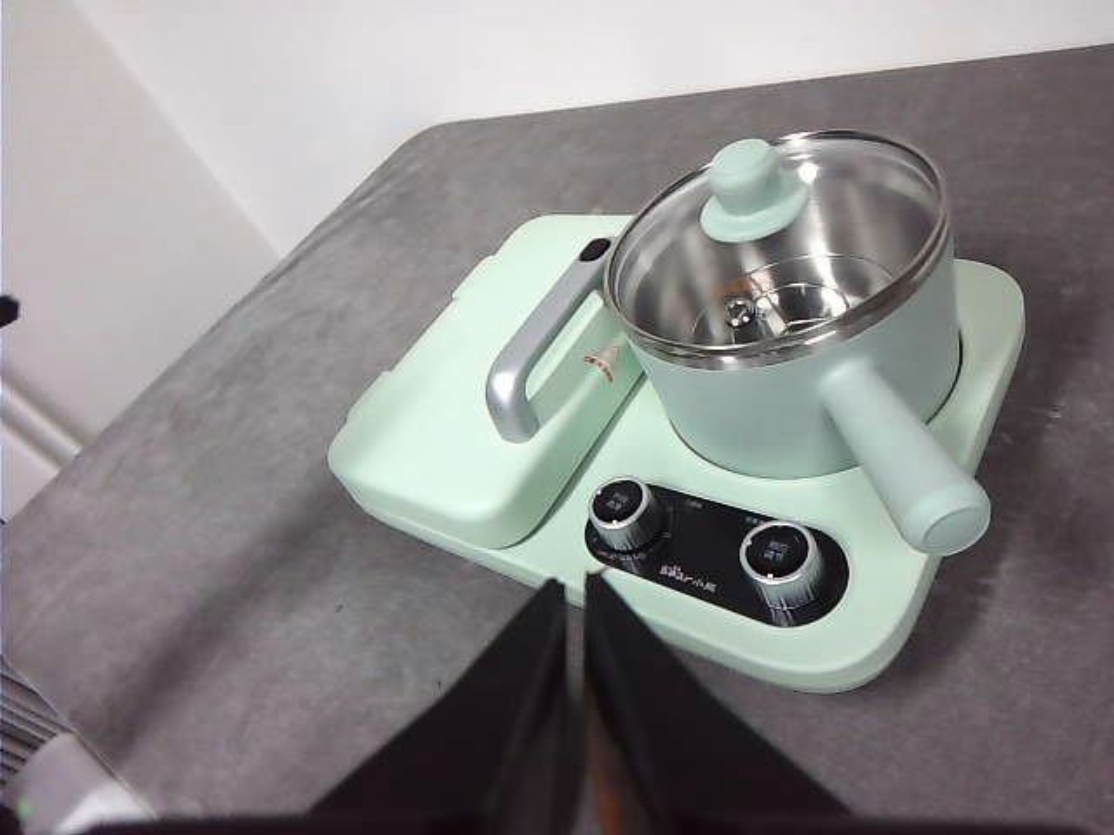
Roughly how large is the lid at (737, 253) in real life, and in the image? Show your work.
Actual size: about 15.2 cm
Edges: (608, 267), (948, 231)
Size in the image = sqrt((948 - 608)^2 + (267 - 231)^2) = 342 px
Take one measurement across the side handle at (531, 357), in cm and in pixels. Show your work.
Actual size: about 10.8 cm
Edges: (499, 433), (571, 265)
Size in the image = sqrt((571 - 499)^2 + (433 - 265)^2) = 183 px
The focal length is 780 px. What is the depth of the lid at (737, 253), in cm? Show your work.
Distance = focal length * actual size / size in the image = 780 * 15.2 / 342 = 34.7 cm
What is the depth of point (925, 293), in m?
0.32
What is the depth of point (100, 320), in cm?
139.5
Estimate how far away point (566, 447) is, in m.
0.43
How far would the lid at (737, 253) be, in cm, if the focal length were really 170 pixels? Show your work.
Distance = focal length * actual size / size in the image = 170 * 15.2 / 342 = 7.6 cm
